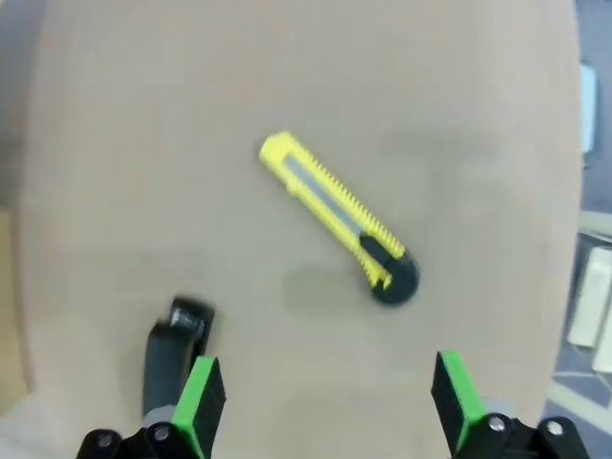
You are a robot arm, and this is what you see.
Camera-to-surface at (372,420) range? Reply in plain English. It's 288 millimeters away.
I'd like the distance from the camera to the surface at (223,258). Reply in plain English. It's about 283 millimeters away.
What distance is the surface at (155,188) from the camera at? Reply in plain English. Estimated at 281 millimeters.
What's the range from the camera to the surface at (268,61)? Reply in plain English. Maybe 271 millimeters.
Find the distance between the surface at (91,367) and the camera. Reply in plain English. 295 millimeters.
